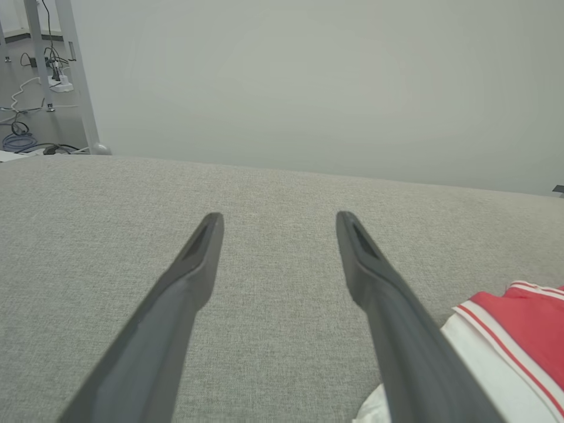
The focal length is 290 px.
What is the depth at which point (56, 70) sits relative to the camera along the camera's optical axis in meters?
1.48

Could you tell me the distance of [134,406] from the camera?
52 mm

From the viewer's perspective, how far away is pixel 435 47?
1.725ft

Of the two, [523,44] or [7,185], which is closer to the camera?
[7,185]

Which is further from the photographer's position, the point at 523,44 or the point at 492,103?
the point at 492,103

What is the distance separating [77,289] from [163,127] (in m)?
0.47

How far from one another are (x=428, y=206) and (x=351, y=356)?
0.27 meters

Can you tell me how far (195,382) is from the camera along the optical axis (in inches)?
7.19

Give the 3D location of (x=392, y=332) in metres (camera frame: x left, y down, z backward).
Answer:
(-0.025, 0.027, -0.066)

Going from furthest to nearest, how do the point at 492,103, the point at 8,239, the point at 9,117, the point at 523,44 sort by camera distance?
1. the point at 9,117
2. the point at 492,103
3. the point at 523,44
4. the point at 8,239

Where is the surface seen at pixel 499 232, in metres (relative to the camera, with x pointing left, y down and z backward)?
(-0.274, 0.027, -0.369)

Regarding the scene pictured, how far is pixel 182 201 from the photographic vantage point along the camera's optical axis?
320mm

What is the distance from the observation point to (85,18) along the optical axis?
0.47m

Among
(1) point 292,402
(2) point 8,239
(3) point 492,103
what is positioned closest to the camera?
(1) point 292,402

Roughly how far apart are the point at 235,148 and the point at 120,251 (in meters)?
0.43

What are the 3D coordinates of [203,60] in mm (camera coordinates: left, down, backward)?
(148, -286, -524)

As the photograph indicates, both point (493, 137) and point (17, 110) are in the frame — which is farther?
point (17, 110)

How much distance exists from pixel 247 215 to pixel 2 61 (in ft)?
7.75

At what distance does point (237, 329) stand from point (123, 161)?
11.96 inches

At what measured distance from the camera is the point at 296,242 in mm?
292

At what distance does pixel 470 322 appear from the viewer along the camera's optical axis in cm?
20.7

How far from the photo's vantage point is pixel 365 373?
0.20 m

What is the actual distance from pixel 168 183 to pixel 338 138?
410mm
